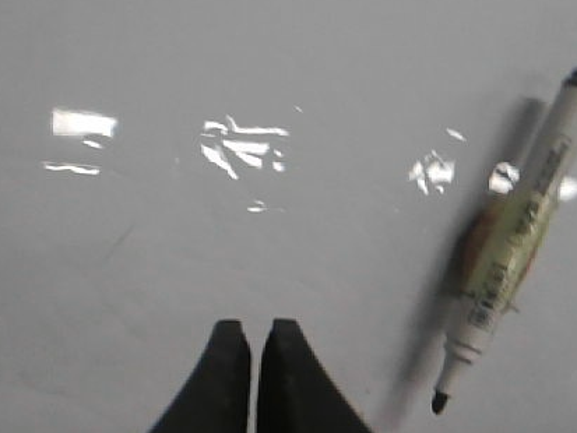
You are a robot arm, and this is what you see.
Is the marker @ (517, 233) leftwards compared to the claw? No
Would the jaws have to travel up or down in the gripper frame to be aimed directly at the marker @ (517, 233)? Down
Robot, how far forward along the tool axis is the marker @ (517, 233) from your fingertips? 11.5 centimeters
